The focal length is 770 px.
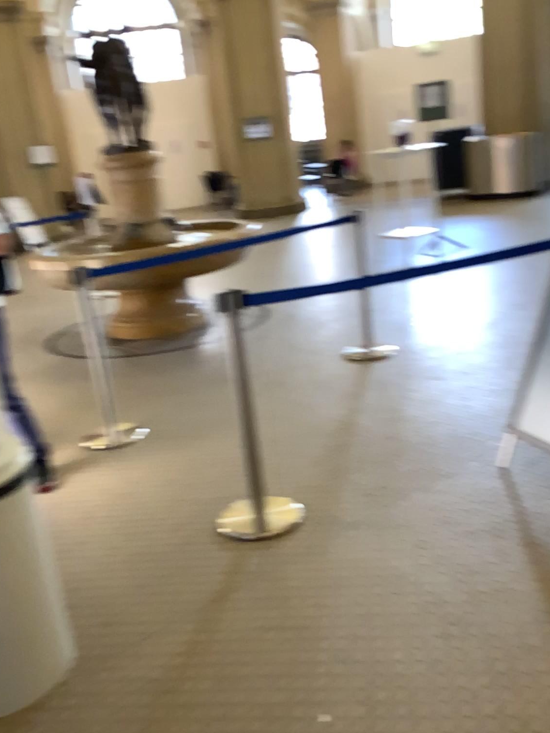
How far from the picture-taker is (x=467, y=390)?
4.32 m

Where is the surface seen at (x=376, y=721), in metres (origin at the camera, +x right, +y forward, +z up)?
(0.27, 2.00, -0.93)

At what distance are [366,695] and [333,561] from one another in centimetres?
71

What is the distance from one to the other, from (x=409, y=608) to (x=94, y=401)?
2.94 m

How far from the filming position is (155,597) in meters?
2.67

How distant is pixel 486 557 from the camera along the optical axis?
2680 millimetres

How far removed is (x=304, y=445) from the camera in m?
3.81

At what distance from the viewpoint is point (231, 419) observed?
4.37 metres

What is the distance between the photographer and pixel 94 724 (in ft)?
6.91

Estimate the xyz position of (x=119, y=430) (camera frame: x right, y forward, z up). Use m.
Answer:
(-0.87, 4.29, -0.36)

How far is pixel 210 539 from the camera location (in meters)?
3.03

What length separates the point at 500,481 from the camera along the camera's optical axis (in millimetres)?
3214

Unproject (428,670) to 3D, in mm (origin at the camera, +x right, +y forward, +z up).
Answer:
(434, 2165, -862)

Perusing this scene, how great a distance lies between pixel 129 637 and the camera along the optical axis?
8.09 feet

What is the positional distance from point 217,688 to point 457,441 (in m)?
1.91
